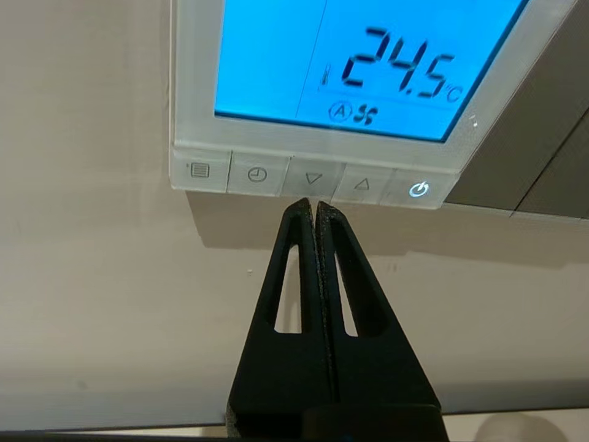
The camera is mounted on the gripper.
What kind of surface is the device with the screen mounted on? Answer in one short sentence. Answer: It is mounted on a plain, light beige wall.
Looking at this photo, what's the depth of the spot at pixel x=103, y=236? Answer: 14.9 cm
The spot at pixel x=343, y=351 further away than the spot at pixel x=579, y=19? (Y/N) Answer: N
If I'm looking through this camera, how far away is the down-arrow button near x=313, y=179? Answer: 12.0 cm
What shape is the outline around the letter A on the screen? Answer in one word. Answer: Circle
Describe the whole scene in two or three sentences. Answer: A white thermostat with a glowing blue screen is mounted on a beige wall, showing 24.5 °C above a row of five buttons. A black gripper with its two tapered fingers together points up toward the buttons from the bottom of the view. Darker grey panels are visible on the right side.
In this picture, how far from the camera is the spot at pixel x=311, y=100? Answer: 10.3 cm
